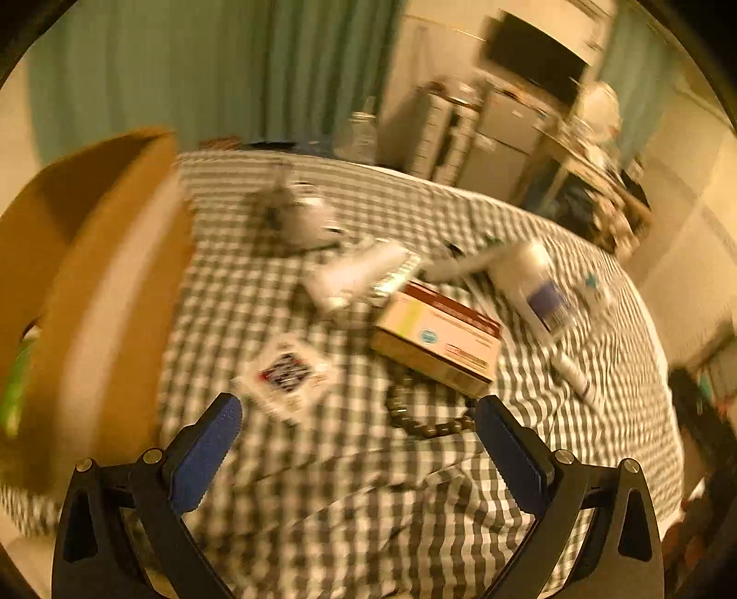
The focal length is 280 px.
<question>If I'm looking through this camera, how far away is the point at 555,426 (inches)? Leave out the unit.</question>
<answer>8.6</answer>
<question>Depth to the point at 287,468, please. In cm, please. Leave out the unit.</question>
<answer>17.1</answer>
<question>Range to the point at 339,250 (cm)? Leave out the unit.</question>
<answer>29.4</answer>
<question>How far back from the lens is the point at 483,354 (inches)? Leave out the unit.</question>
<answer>8.2</answer>
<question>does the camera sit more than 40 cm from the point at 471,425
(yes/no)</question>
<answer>no</answer>
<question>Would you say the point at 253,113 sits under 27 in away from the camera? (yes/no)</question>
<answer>no</answer>
